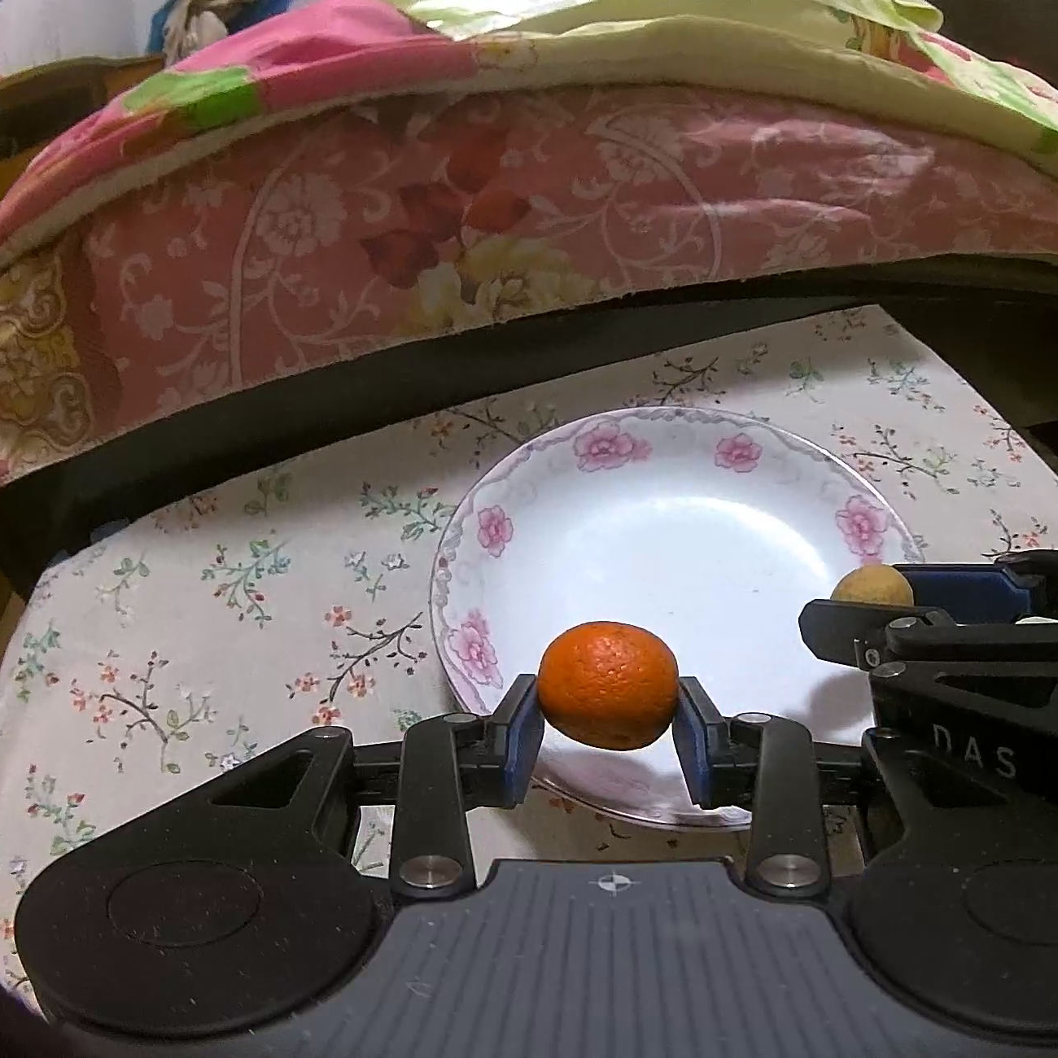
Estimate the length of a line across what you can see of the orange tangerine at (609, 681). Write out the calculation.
Real size ≈ 3.0 cm
Edges: (594, 747), (623, 623)
Apparent size = √((623 − 594)² + (747 − 623)²) = 127 px
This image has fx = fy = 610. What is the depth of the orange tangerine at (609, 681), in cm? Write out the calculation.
Depth = focal length × real size / apparent size = 610 × 3.0 / 127 = 14.4 cm
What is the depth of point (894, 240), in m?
0.32
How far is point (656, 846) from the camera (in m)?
0.18
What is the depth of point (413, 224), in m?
0.24
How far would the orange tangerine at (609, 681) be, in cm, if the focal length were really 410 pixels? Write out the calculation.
Depth = focal length × real size / apparent size = 410 × 3.0 / 127 = 9.7 cm
